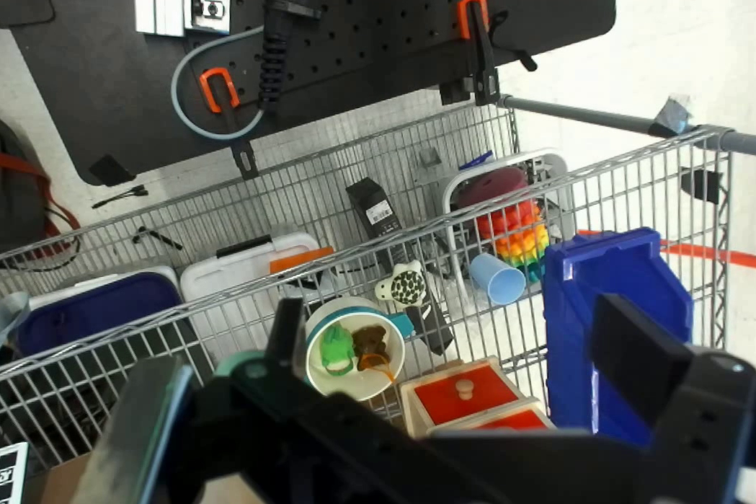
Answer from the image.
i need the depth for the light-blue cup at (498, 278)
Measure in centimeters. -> The light-blue cup at (498, 278) sits about 68.1 centimeters away.
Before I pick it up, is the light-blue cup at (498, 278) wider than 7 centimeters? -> No
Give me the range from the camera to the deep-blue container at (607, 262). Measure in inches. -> Close to 28.2 inches.
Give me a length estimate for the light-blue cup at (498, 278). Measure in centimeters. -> I'd put the light-blue cup at (498, 278) at 7.9 centimeters.
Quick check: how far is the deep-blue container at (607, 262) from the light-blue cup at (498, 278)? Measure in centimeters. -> Roughly 16.2 centimeters.
